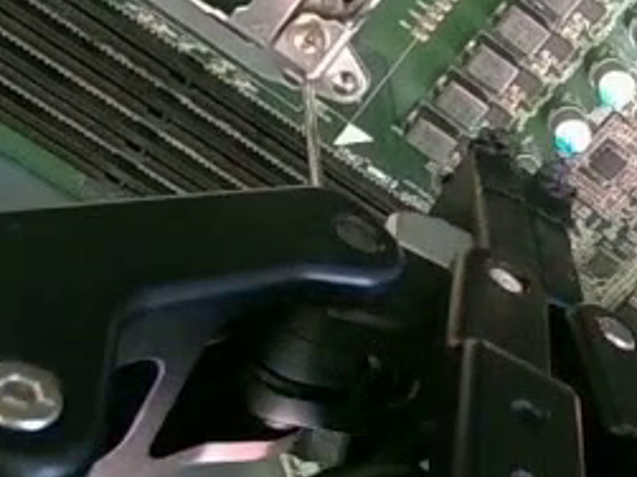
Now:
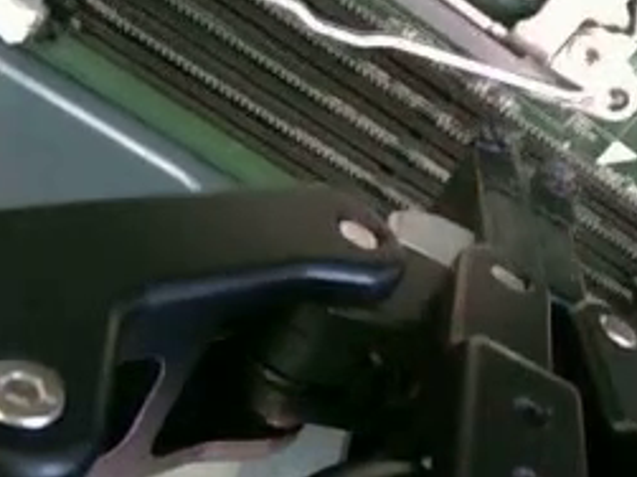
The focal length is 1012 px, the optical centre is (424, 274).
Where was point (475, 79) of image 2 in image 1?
[212, 61]
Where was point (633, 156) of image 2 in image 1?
[366, 137]
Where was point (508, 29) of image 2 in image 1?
[228, 13]
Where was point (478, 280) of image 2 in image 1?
on the gripper
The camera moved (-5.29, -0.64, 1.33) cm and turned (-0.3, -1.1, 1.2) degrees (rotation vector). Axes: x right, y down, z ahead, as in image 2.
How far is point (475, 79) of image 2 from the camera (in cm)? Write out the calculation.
In image 1: (212, 61)
Lens distortion: small
With the camera's turn undone = (212, 61) rotated by (0.3, 1.1, -1.2) degrees = (228, 61)
Shift in x = 228 - 475 = -247 px
Pixels from centre = 228 - 424 = -196 px
Depth = (focal length * move right - pixels from centre * move ahead) / shift = (1012 * (-5.29) - (-196) * 1.33) / (-247) = (-5353.48 - (-260.68)) / (-247) = -5092.8 / (-247) = 20.6 cm
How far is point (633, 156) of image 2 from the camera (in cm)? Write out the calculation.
In image 1: (366, 137)
Lens distortion: small
With the camera's turn undone = (366, 137) rotated by (0.3, 1.1, -1.2) degrees = (383, 133)
Shift in x = 383 - 633 = -250 px
Pixels from centre = 383 - 424 = -41 px
Depth = (focal length * move right - pixels from centre * move ahead) / shift = (1012 * (-5.29) - (-41) * 1.33) / (-250) = (-5353.48 - (-54.53)) / (-250) = -5298.95 / (-250) = 21.2 cm
